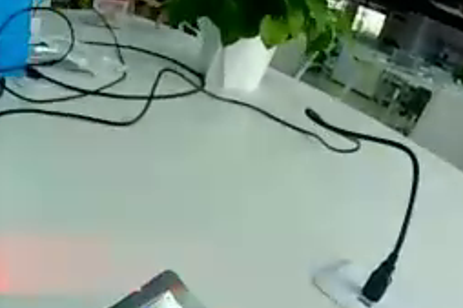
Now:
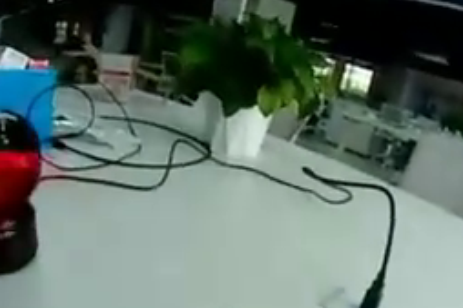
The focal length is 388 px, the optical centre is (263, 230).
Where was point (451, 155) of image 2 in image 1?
out of view
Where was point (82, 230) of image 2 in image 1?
[37, 176]
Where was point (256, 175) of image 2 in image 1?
[252, 113]
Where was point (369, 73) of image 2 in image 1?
[382, 17]
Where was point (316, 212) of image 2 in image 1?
[317, 161]
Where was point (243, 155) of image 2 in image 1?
[240, 89]
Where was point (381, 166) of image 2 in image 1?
[387, 110]
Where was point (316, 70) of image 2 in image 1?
[329, 2]
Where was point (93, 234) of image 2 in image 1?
[48, 180]
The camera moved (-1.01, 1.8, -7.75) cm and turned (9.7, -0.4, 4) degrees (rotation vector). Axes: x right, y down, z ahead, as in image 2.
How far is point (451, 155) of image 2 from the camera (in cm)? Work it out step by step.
Same point in image 1: out of view, so can't triangulate
Depth by eye ≈ 92.4 cm
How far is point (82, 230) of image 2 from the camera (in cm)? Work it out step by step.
Same point in image 1: (37, 176)
Lens distortion: too large to triangulate
Depth by eye ≈ 39.9 cm
